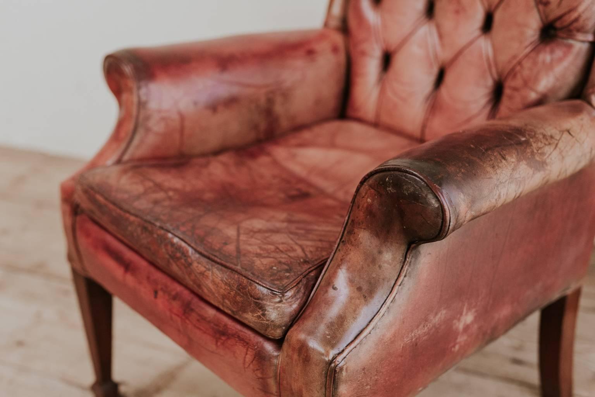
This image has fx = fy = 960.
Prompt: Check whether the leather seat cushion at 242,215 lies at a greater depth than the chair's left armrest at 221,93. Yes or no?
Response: No

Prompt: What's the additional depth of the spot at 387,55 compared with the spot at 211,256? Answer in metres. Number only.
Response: 0.49

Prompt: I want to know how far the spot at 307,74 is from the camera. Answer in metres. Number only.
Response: 1.84

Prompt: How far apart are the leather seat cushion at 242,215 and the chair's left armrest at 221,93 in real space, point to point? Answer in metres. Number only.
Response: 0.34

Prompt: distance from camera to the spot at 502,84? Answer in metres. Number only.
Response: 1.65

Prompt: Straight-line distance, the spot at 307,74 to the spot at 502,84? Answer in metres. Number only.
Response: 0.39

